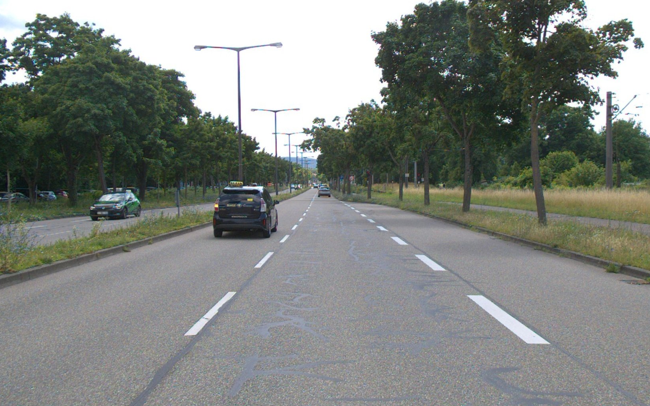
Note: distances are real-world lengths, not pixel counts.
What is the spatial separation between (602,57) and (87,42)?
4199 cm

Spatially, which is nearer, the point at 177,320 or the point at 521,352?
the point at 521,352

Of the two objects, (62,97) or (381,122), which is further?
(381,122)

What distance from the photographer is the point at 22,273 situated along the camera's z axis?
10.4 m

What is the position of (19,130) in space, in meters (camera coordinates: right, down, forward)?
(-17.56, -3.98, 37.39)

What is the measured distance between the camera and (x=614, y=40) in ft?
67.8

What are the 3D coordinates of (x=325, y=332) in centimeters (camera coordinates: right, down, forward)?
(0, 133, 695)

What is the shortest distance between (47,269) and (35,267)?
0.18 m

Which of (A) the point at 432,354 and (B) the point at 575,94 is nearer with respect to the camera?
(A) the point at 432,354

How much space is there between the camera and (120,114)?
45304 mm

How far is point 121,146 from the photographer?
61803 millimetres

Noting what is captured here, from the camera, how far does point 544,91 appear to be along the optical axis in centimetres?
1994

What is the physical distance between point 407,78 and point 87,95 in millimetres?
23719

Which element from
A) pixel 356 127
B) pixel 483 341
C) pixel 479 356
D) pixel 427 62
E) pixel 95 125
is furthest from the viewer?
pixel 356 127

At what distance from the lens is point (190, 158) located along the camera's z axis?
70.1 meters

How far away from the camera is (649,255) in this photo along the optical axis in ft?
41.2

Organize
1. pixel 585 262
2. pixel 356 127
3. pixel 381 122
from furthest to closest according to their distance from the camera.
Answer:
pixel 356 127, pixel 381 122, pixel 585 262

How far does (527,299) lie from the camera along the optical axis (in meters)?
9.25

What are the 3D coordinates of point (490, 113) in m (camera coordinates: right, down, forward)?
(8.23, -4.21, 31.45)

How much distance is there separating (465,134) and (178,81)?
151 ft

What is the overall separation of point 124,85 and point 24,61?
933 cm

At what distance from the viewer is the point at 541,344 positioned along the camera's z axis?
6472mm

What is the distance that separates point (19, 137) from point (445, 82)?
79.3ft
